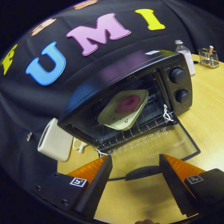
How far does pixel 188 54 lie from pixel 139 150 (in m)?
0.421

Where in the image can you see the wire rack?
(146, 119)

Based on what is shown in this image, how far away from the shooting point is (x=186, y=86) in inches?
6.52

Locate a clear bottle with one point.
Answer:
(186, 56)

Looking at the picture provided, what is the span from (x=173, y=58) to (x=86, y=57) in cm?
58.2

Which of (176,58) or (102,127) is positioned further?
(102,127)

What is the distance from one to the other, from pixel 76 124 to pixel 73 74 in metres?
0.509

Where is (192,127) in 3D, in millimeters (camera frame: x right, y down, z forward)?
(201, 44, 197)

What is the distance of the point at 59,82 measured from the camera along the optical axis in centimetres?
61.3

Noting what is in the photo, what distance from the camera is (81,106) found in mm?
193

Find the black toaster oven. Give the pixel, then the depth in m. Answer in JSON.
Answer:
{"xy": [130, 77], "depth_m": 0.157}

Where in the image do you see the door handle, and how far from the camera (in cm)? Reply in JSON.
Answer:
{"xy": [143, 172], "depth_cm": 20.1}

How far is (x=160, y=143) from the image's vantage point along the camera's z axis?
0.749 feet

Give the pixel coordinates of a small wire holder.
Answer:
(208, 57)

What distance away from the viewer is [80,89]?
0.289 metres

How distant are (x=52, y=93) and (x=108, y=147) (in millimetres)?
623

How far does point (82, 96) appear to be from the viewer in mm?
219

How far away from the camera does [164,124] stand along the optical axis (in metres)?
0.227

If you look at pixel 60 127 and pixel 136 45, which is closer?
pixel 60 127

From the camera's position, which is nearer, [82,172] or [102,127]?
[82,172]

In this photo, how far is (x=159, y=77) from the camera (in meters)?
0.156

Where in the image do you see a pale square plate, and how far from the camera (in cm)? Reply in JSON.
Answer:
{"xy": [122, 109], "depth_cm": 27.1}

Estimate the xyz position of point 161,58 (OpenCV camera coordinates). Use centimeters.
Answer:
(8.0, -11.1, 13.9)
